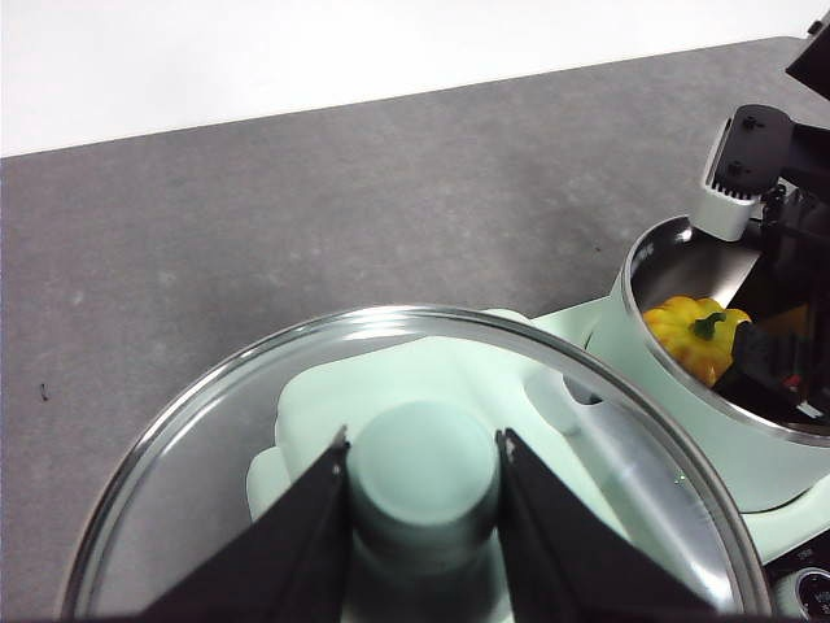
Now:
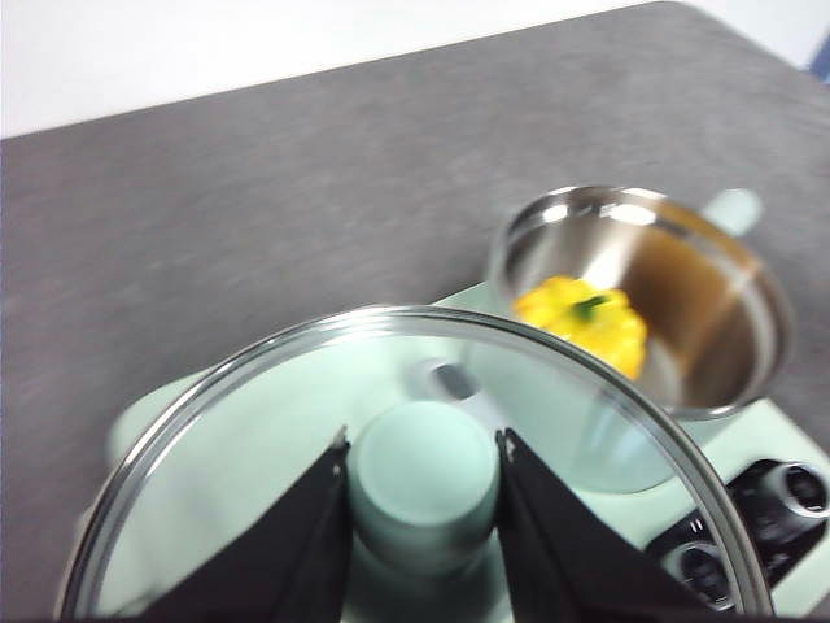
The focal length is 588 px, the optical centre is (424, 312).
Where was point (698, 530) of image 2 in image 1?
[814, 554]
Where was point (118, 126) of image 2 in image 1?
[262, 129]
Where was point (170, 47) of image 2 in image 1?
[316, 60]
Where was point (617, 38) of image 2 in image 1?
[734, 72]
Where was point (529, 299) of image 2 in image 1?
[653, 314]
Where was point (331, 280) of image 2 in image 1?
[450, 284]
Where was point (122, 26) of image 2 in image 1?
[278, 39]
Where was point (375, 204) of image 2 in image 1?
[492, 216]
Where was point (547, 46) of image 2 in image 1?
[663, 76]
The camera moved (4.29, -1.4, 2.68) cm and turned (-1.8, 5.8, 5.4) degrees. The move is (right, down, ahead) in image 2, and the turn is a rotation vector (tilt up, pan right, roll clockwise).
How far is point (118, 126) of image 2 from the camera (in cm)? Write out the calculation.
In image 1: (262, 129)
Lens distortion: small
Corrected for the turn = (262, 129) rotated by (1.8, -5.8, -5.4) degrees = (175, 121)
Disparity in x = 175 - 118 = 57 px
Pixels from centre = 175 - 424 = -249 px
Depth = (focal length · move right - pixels from centre · move ahead) / disparity = (588 · 4.29 - (-249) · 2.68) / 57 = (2522.52 - (-667.32)) / 57 = 3189.84 / 57 = 56.0 cm
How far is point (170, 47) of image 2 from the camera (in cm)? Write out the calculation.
In image 1: (316, 60)
Lens distortion: small
Corrected for the turn = (316, 60) rotated by (1.8, -5.8, -5.4) degrees = (226, 45)
Disparity in x = 226 - 170 = 56 px
Pixels from centre = 226 - 424 = -198 px
Depth = (focal length · move right - pixels from centre · move ahead) / disparity = (588 · 4.29 - (-198) · 2.68) / 56 = (2522.52 - (-530.64)) / 56 = 3053.16 / 56 = 54.5 cm
